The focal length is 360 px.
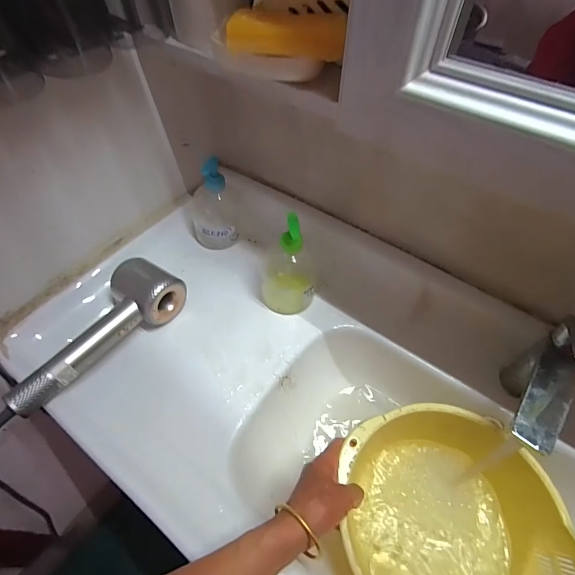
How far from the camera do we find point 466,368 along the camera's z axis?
529mm

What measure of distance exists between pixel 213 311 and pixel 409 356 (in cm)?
30.9

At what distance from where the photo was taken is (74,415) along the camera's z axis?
0.446 m

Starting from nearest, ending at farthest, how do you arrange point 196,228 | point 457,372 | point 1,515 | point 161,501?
point 161,501, point 457,372, point 196,228, point 1,515

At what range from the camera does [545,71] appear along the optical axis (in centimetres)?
60.3

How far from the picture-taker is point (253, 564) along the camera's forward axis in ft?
1.058

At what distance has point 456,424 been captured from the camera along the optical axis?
0.472m

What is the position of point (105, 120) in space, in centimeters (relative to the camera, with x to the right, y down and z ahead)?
(-25.1, -23.1, 50.0)

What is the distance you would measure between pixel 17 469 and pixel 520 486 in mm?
846

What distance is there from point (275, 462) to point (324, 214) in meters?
0.393

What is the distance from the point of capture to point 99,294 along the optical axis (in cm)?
56.0

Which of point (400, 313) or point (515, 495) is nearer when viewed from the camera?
point (515, 495)

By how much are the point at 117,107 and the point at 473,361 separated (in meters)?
0.619

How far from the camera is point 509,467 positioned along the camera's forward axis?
435 mm

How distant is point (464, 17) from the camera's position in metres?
1.549

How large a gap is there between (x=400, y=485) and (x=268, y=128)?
1.902ft

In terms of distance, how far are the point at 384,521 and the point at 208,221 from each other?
523 millimetres

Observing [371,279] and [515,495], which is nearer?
[515,495]

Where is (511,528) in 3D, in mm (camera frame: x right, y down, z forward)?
(276, 297, 447)

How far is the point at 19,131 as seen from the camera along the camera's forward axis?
41.6 centimetres

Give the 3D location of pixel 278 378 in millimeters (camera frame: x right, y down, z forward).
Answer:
(-13, 130, 516)

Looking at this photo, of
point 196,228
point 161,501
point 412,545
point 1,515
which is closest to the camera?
point 161,501

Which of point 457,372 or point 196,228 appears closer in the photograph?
point 457,372
